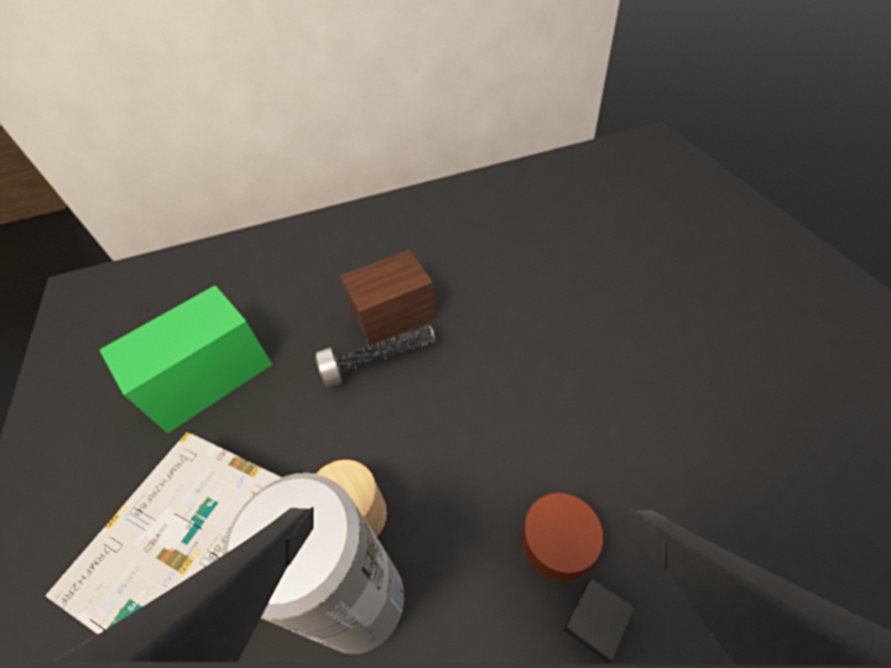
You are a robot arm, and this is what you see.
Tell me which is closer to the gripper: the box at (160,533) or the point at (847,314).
the box at (160,533)
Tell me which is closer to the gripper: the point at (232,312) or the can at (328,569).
the can at (328,569)
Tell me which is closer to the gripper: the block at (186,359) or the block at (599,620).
the block at (599,620)
